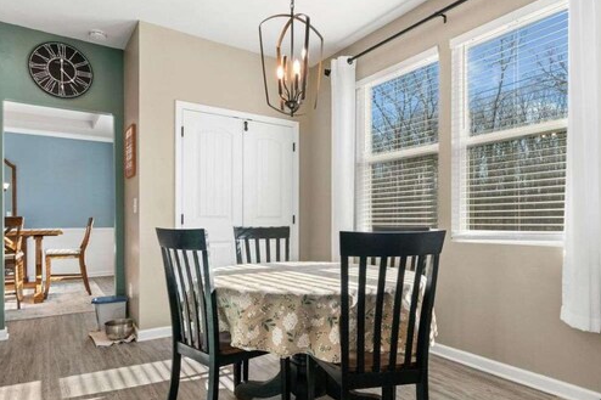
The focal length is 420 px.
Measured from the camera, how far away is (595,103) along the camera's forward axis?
2.09 meters

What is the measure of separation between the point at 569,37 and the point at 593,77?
0.93 ft

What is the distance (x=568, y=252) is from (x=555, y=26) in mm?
1350

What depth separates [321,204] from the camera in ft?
14.5

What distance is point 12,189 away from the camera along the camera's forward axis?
697 centimetres

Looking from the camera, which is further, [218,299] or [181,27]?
[181,27]

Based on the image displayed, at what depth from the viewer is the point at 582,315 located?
2055 mm

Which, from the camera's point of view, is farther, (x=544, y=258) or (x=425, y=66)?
(x=425, y=66)

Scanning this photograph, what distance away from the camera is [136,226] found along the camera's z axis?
3.81 metres

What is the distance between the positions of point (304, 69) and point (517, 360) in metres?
2.15

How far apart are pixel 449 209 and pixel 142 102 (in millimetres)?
2711

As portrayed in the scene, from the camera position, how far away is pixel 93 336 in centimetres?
366

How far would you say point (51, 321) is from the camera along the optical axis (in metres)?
4.31

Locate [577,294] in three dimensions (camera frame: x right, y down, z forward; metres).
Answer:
(1.44, 0.49, 2.08)

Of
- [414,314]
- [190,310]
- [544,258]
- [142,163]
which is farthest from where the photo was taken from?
[142,163]

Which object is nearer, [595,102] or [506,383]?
[595,102]

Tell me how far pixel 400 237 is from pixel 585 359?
158cm

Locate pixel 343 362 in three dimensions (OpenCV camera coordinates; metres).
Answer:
(0.16, 0.59, 1.48)

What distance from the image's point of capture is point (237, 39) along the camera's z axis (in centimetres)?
413

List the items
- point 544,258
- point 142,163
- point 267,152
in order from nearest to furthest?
point 544,258
point 142,163
point 267,152

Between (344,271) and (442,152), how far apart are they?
76.7 inches

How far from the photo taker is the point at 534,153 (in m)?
2.52

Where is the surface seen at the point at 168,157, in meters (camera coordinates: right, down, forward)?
(-1.17, -0.37, 3.89)
